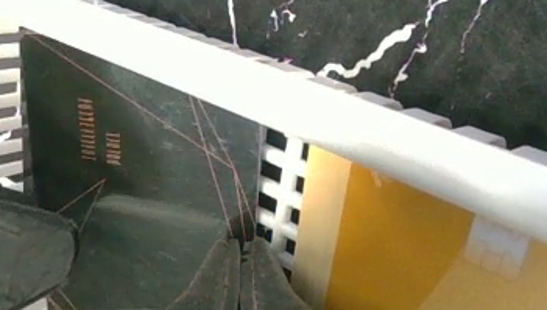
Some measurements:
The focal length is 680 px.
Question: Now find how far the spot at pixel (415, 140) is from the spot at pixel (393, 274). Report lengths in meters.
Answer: ~0.046 meters

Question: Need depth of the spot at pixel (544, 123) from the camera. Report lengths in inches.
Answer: ~4.3 inches

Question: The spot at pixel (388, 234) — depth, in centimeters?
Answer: ~12.5 centimeters

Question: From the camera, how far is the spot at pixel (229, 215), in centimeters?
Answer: ~14.8 centimeters

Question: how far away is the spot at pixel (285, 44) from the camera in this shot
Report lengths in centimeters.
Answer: ~13.9 centimeters

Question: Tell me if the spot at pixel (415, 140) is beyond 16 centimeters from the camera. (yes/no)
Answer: no

